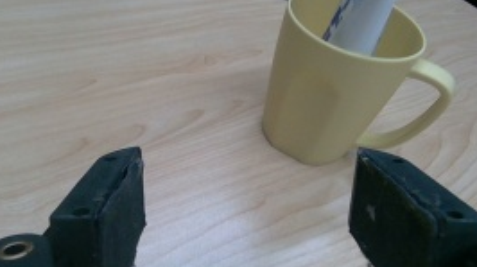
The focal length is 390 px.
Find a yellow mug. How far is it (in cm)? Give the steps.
Pixel: (334, 85)
Endpoints: (274, 63), (446, 106)
Apparent span = √((446 - 274)² + (106 - 63)²) = 177 px
Real span ≈ 10.9 cm
Depth = focal length × real span / apparent span = 390 × 10.9 / 177 = 24.0 cm
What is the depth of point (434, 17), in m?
0.491
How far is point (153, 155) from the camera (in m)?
0.276
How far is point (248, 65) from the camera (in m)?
0.364
